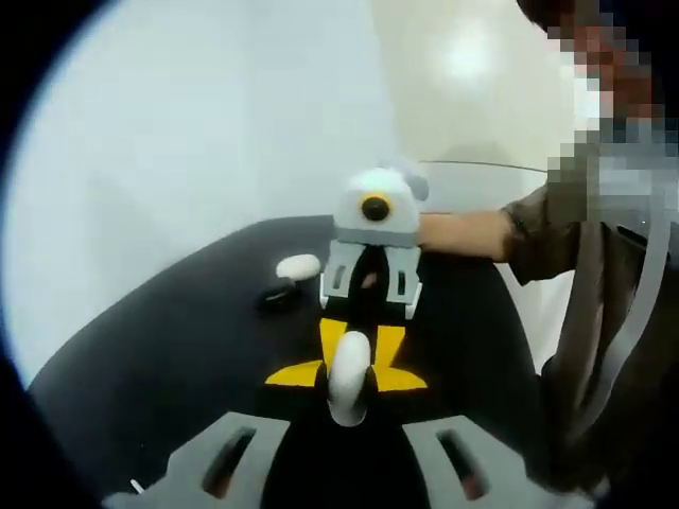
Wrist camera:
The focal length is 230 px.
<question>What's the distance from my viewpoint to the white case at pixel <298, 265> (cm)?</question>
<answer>30.5 centimeters</answer>
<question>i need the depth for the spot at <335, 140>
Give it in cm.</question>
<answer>61.3 centimeters</answer>
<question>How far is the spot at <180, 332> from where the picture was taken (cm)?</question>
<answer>21.5 centimeters</answer>
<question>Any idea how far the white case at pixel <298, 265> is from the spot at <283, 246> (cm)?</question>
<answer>17.6 centimeters</answer>
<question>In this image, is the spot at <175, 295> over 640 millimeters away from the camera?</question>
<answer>Nope</answer>
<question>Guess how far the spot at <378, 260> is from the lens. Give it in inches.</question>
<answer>9.2 inches</answer>
